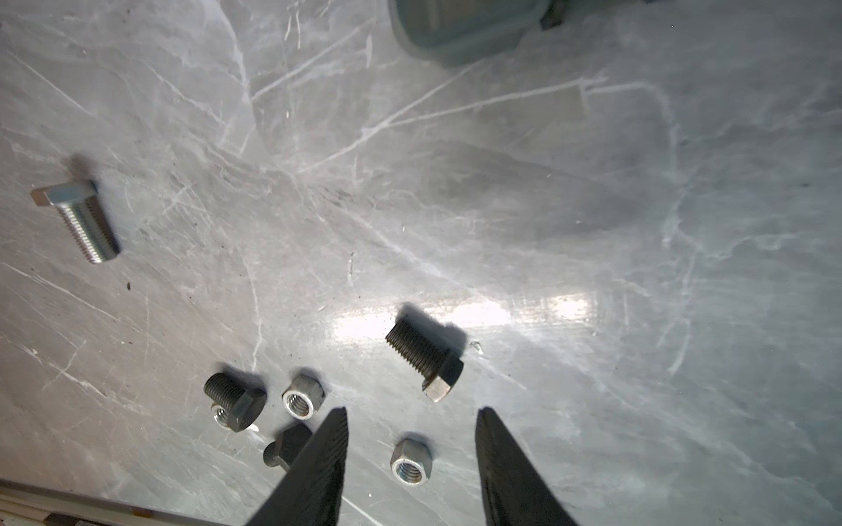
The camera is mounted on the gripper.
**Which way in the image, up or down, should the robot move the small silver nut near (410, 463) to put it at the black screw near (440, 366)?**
up

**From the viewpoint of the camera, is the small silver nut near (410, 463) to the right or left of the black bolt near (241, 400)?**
right

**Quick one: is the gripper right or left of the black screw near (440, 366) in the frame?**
left

